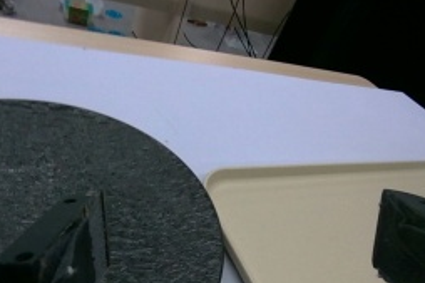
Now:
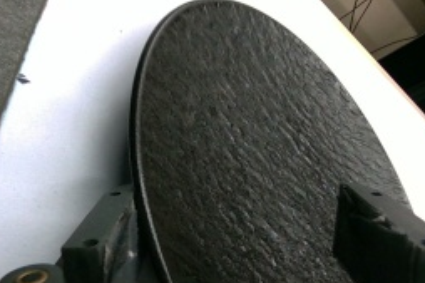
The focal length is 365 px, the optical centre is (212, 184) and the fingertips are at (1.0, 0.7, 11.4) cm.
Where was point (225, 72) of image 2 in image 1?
out of view
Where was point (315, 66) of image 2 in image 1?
[44, 109]
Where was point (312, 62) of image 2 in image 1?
[41, 108]
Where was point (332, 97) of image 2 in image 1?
[74, 123]
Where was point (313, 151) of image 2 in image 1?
[61, 172]
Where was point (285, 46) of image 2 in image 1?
[1, 108]
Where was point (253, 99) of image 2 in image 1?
out of view
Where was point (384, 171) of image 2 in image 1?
[153, 153]
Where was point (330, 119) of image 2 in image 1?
[78, 139]
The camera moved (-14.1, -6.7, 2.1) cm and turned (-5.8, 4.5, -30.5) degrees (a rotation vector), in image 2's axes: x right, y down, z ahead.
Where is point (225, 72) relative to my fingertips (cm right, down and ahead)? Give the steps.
Match in image 1: out of view, so can't triangulate
Depth ~ 15.7 cm
Right of the camera = (x - centre x) * depth / focal length = (225 - 212) * 15.7 / 365 = 0.6 cm
Down from the camera = (y - centre y) * depth / focal length = (72 - 184) * 15.7 / 365 = -4.8 cm
Offset = (right, down, depth) - fingertips = (0.6, -4.8, 15.7) - (1.0, 0.7, 11.4) = (-0.4, -5.5, 4.3) cm
Would the fingertips close on that exact spot? no
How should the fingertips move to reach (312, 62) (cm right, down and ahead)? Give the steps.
Match in image 1: (41, 108)
Lens distortion: small
Without the rotation = (41, 108) rotated by (5.8, -4.5, 30.5) degrees = (77, -24)
Shift in x = 77 - 312 = -235 px
Pixels from centre = 77 - 212 = -135 px
Depth = (focal length * move right - pixels from centre * move ahead) / shift = (365 * (-14.1) - (-135) * 2.1) / (-235) = (-5146.5 - (-283.5)) / (-235) = -4863 / (-235) = 20.7 cm
Right of the camera = (x - centre x) * depth / focal length = (312 - 212) * 20.7 / 365 = 5.7 cm
Down from the camera = (y - centre y) * depth / focal length = (62 - 184) * 20.7 / 365 = -6.9 cm
Offset = (right, down, depth) - fingertips = (5.7, -6.9, 20.7) - (1.0, 0.7, 11.4) = (4.7, -7.6, 9.3) cm
Would the fingertips close on that exact spot? no
